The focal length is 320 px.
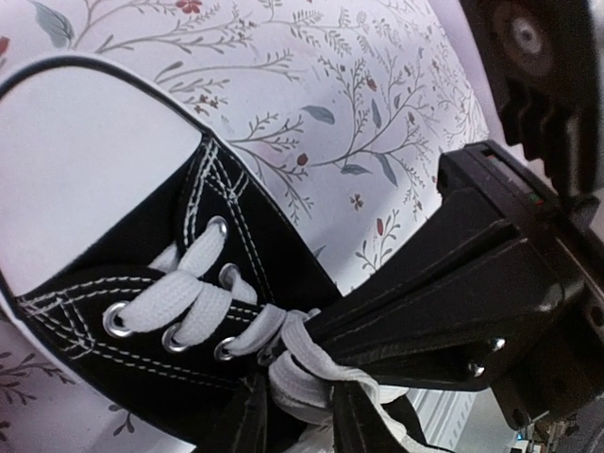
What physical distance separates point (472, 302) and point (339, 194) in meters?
0.114

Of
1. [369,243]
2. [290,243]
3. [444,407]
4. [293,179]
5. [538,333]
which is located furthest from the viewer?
[444,407]

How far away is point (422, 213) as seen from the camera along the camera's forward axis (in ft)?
0.788

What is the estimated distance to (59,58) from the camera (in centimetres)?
5.9

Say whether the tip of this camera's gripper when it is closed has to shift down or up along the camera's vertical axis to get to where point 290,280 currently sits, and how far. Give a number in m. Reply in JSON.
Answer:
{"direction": "up", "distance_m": 0.031}

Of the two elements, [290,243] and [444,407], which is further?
[444,407]

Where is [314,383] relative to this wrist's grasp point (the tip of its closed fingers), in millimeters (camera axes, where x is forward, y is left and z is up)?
(-11, -4, 7)

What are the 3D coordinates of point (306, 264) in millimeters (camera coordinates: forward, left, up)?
(120, -3, -16)

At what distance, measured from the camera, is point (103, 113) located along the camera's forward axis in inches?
2.62

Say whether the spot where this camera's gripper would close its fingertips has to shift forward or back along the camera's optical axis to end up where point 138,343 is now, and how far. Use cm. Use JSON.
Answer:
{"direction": "back", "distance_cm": 2.6}

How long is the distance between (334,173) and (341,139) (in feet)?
0.079

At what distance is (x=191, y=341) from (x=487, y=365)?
0.287ft

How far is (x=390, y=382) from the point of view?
0.315 ft

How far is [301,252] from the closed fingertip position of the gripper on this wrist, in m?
0.048

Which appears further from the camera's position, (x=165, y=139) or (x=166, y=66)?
(x=166, y=66)

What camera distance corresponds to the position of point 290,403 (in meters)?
0.084

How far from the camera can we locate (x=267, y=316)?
95 millimetres

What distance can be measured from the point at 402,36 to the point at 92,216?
1.082ft

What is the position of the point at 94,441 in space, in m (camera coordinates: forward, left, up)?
(0.078, 0.071, -0.076)

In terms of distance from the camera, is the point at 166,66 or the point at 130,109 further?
the point at 166,66

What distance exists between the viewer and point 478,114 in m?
0.429

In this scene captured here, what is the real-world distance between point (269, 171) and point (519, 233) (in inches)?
4.23

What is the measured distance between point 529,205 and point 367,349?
65 mm

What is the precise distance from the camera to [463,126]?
35.9 cm

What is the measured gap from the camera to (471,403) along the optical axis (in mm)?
276

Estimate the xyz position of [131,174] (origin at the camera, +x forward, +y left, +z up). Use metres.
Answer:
(0.071, 0.041, 0.012)

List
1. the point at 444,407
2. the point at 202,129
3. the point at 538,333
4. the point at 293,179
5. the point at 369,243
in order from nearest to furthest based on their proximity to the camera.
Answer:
the point at 538,333 → the point at 202,129 → the point at 293,179 → the point at 369,243 → the point at 444,407
